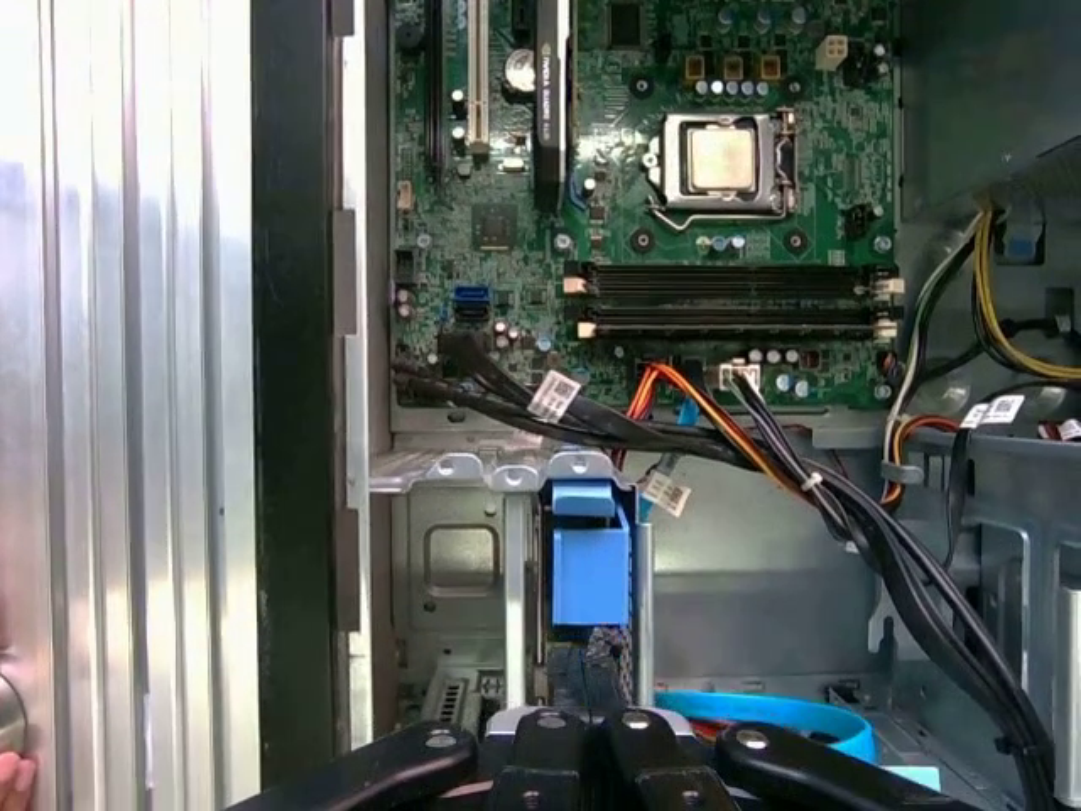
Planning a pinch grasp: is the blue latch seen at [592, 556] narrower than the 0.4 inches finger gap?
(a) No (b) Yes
(a) No
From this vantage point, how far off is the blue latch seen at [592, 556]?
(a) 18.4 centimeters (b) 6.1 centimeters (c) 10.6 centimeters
(a) 18.4 centimeters
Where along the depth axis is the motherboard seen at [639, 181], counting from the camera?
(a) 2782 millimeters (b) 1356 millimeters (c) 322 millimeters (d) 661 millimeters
(c) 322 millimeters
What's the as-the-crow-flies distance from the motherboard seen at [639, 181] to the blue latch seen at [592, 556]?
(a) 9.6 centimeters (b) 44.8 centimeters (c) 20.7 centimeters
(c) 20.7 centimeters
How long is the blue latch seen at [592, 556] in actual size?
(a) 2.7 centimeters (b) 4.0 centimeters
(b) 4.0 centimeters
